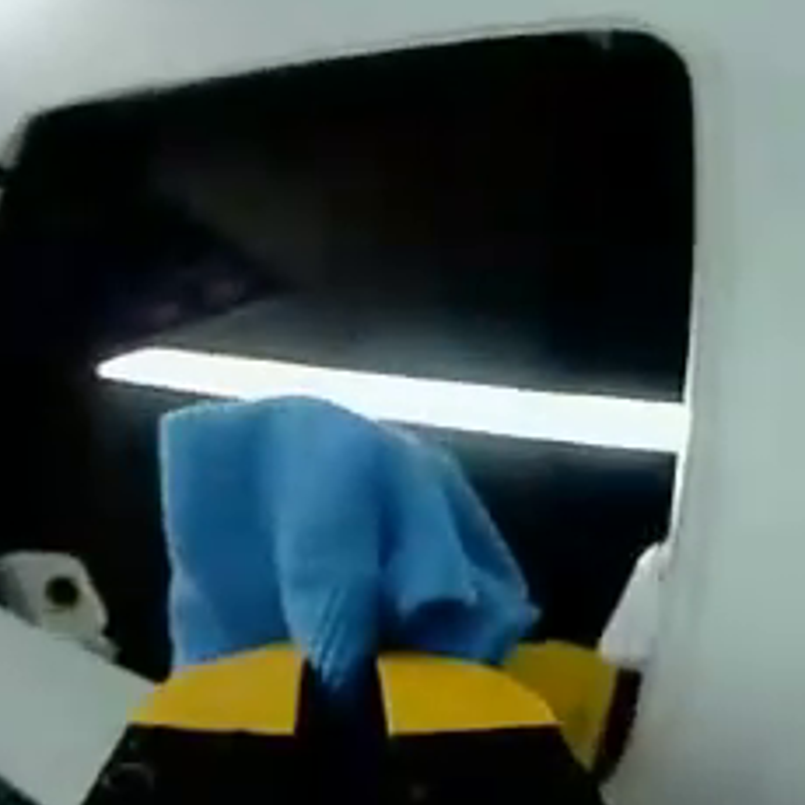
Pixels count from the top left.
Query: Judging by the image, how wide do you think the blue cloth near (323, 530) is?
Options: 5 cm | 10 cm | 17 cm
Result: 5 cm
Query: Say the depth of the blue cloth near (323, 530).
Options: 11 cm | 8 cm
Result: 11 cm
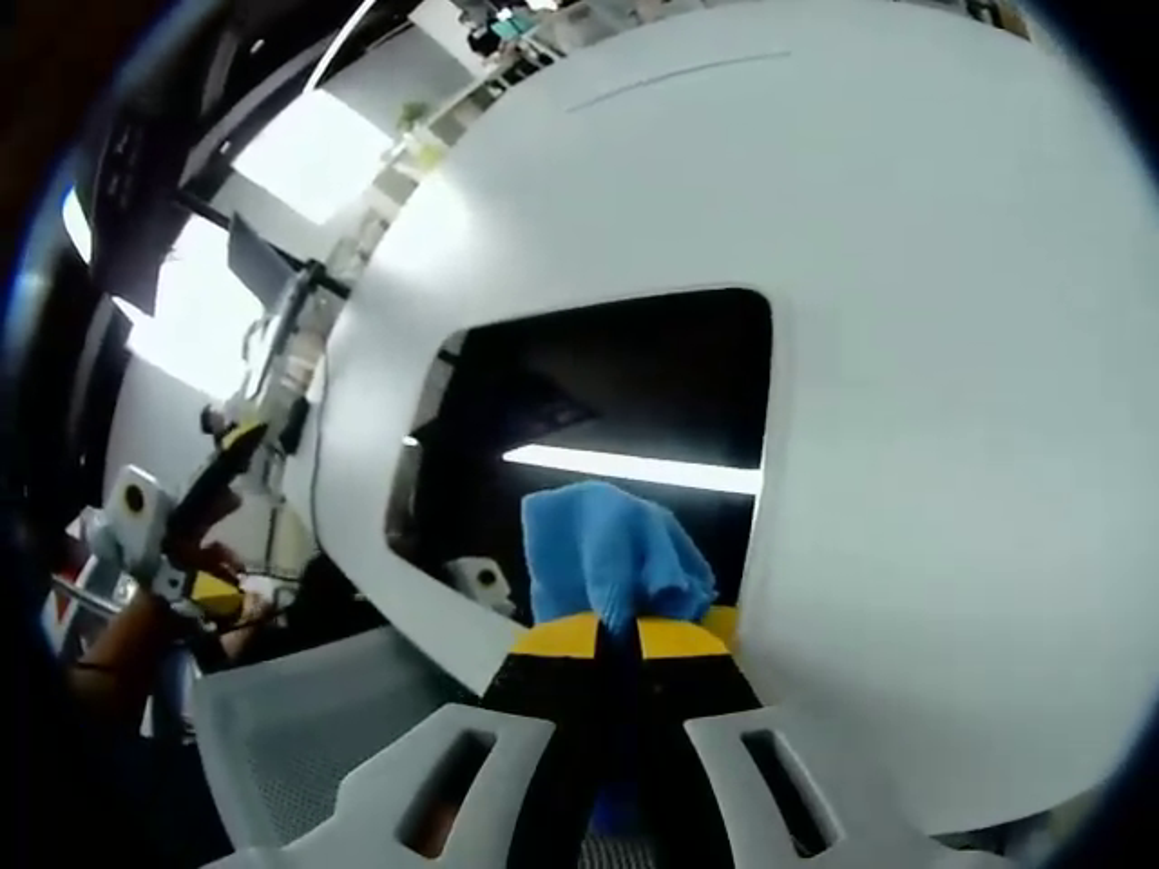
Query: Say the depth of the blue cloth near (609, 553).
Options: 11 cm | 18 cm | 45 cm | 28 cm
Result: 11 cm
